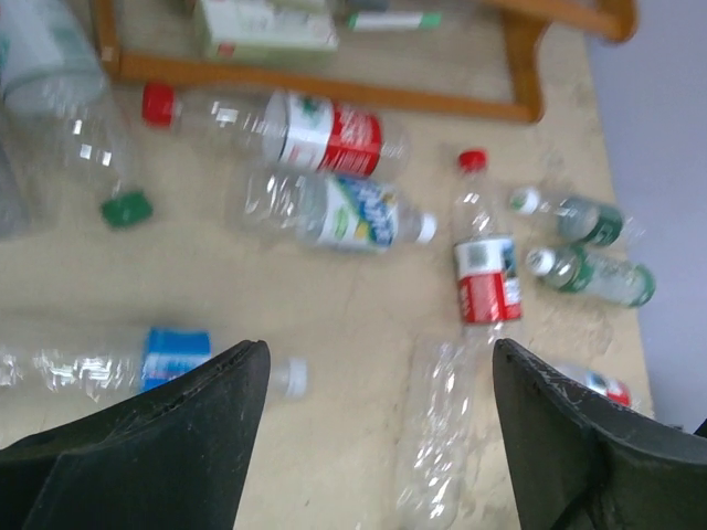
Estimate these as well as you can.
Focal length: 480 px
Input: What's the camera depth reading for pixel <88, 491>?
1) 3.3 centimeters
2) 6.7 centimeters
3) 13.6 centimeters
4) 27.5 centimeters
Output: 2) 6.7 centimeters
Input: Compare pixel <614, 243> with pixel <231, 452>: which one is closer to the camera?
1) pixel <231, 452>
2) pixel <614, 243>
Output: 1) pixel <231, 452>
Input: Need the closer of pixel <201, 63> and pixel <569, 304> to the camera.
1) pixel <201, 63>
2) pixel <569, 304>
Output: 1) pixel <201, 63>
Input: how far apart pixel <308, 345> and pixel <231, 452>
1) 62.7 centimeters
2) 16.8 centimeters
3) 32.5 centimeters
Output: 3) 32.5 centimeters
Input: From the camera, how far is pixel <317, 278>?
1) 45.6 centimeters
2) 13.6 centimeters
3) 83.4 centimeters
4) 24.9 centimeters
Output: 1) 45.6 centimeters
